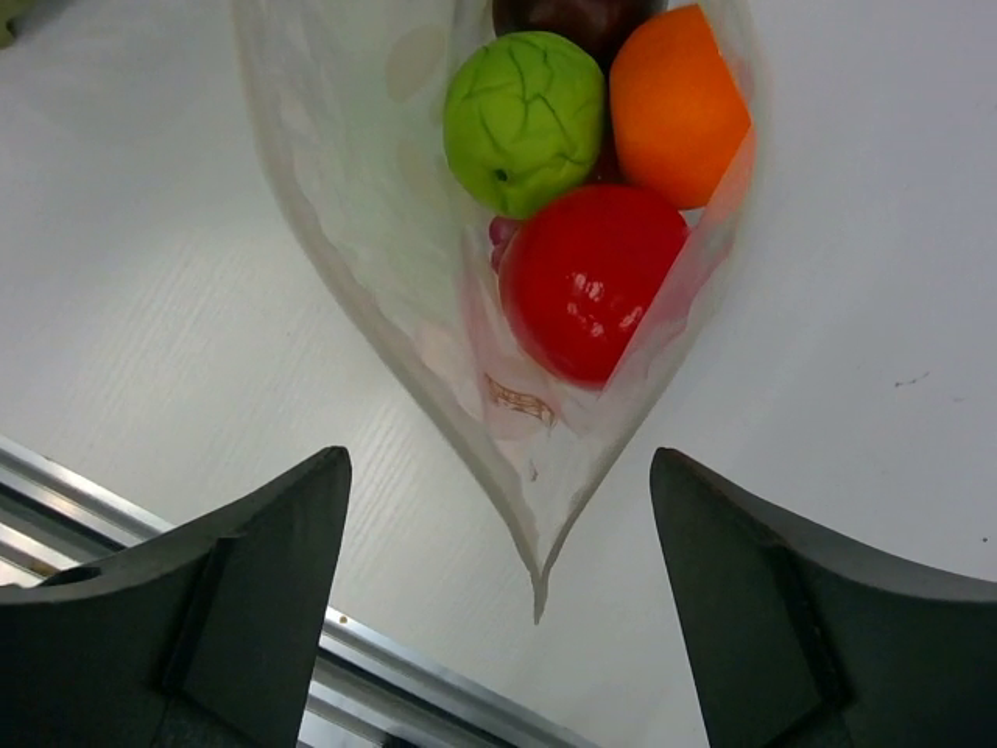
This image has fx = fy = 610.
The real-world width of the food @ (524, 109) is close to 6.9 centimeters.
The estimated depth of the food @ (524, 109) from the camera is 22.5 centimeters.
